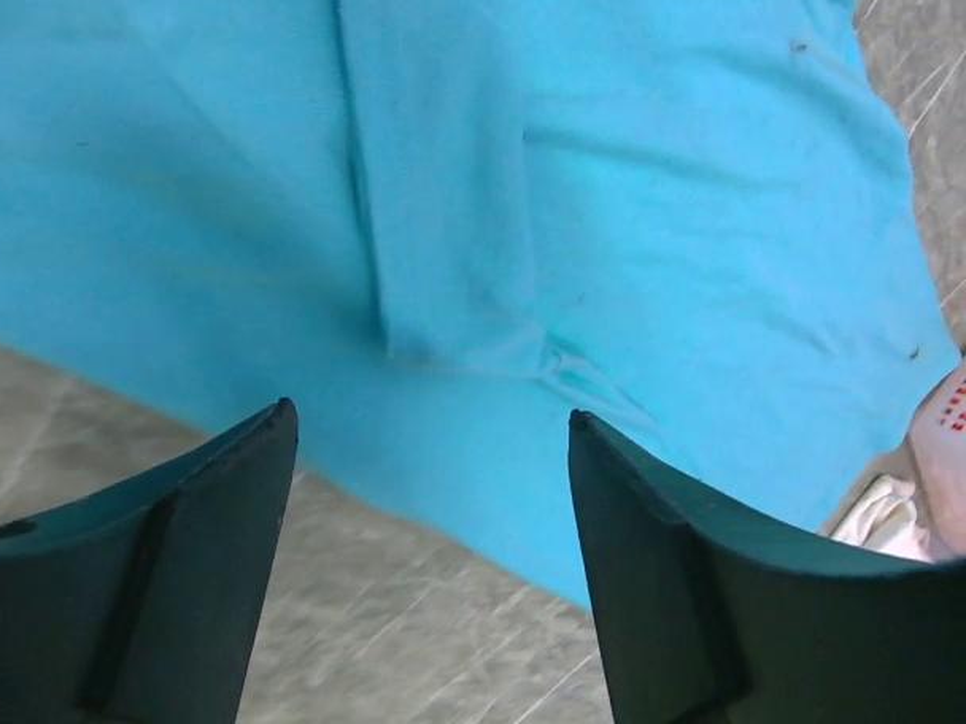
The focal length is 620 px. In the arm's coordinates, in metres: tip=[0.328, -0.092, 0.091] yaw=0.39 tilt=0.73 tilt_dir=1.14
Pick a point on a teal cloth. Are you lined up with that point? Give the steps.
Teal cloth: at (445, 204)
Where the gripper would land if lowered straight down: (313, 320)
Gap right in the image ≈ 0.048 m
Gap up in the image ≈ 0.035 m
Image right, in the arm's axes = (cos(yaw), sin(yaw)) = (cos(0.39), sin(0.39)) = (0.925, 0.380)
Image up, in the arm's axes = (-sin(yaw), cos(yaw)) = (-0.380, 0.925)
Move = gap right × image right + gap up × image up = 0.048 × (0.925, 0.380) + 0.035 × (-0.380, 0.925) = (0.031, 0.051) m
Goal = tip + move = (0.328, -0.092) + (0.031, 0.051) = (0.359, -0.041) m
Length of the move = √(0.031² + 0.051²) = 0.060 m
Lined up (within 0.02 m)? 0.060 ≥ 0.02, so no
